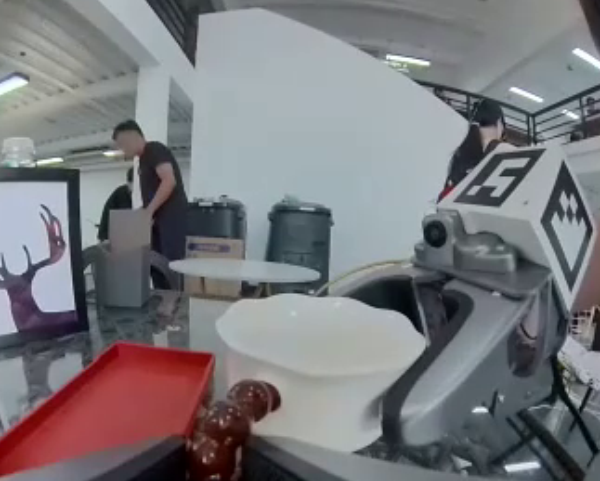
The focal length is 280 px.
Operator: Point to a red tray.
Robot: (88,413)
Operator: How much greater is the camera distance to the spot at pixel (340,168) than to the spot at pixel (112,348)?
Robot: 9.7 feet
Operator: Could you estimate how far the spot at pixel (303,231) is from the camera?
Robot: 8.3 feet
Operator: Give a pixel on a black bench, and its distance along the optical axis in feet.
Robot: Not in view
